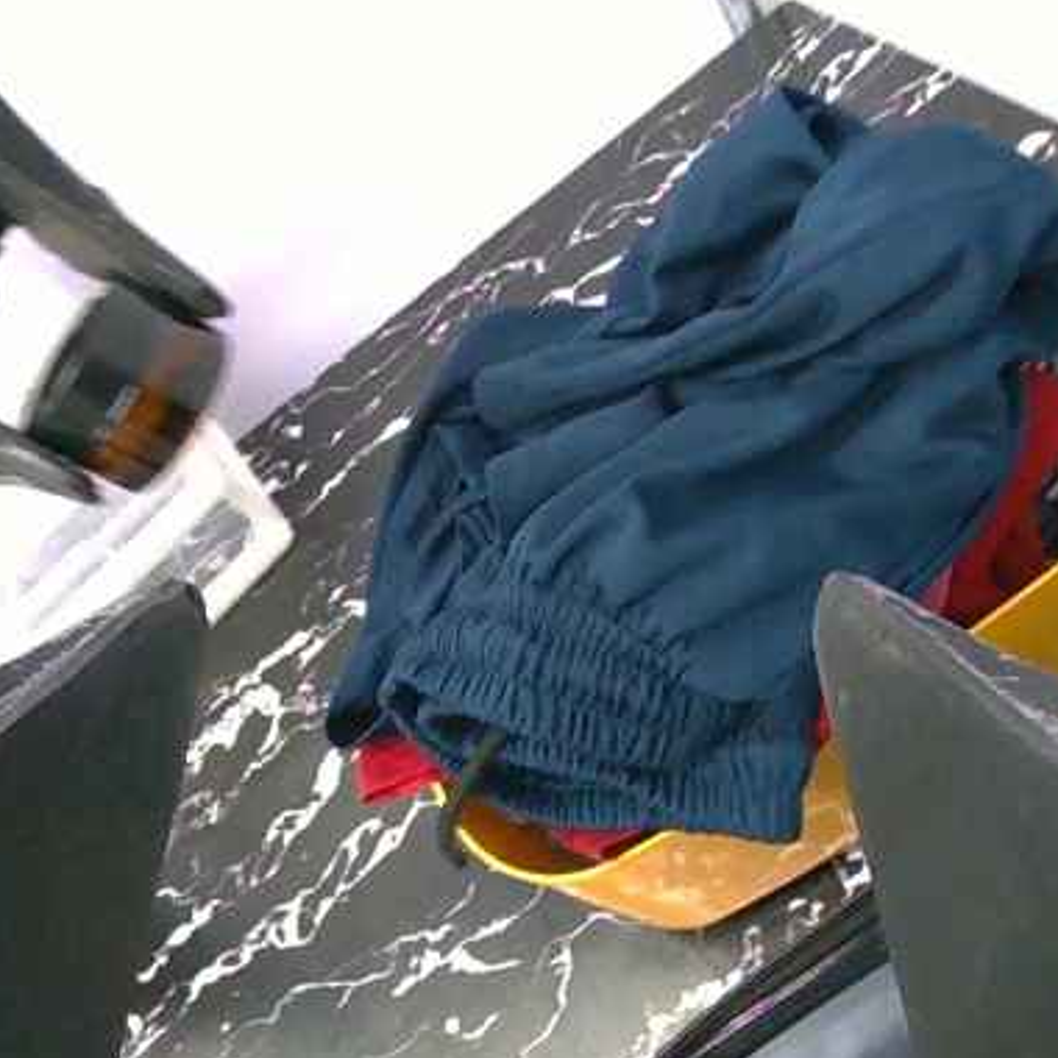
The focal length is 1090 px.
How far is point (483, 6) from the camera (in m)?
0.746
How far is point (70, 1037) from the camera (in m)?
0.105
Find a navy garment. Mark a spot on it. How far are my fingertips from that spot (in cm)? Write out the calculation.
Where the fingertips would meet: at (504, 605), depth ≈ 14.9 cm
Navy garment: at (633, 485), depth ≈ 30.9 cm
Ahead = object depth − fingertip depth = 30.9 − 14.9 = 16.0 cm
Right of the fingertips ≈ 3.4 cm
Down from the fingertips ≈ -1.3 cm
Total distance = √(ahead² + right² + down²) = √(16.0² + 3.4² + (-1.3)²) = 16.4 cm
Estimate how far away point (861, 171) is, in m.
0.323
